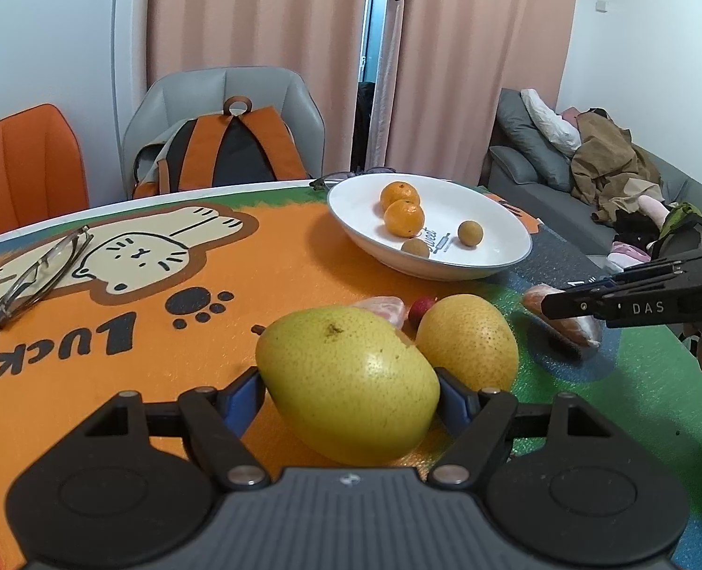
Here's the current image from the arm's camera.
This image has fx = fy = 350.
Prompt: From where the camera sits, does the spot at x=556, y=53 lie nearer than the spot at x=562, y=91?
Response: yes

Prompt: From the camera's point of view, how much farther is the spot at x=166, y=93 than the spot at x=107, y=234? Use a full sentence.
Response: Relative to the spot at x=107, y=234, the spot at x=166, y=93 is further back by 32.4 cm.

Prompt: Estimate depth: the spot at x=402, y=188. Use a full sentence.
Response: The spot at x=402, y=188 is at a depth of 36.4 cm.

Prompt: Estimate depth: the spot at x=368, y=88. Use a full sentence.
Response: The depth of the spot at x=368, y=88 is 151.9 cm.

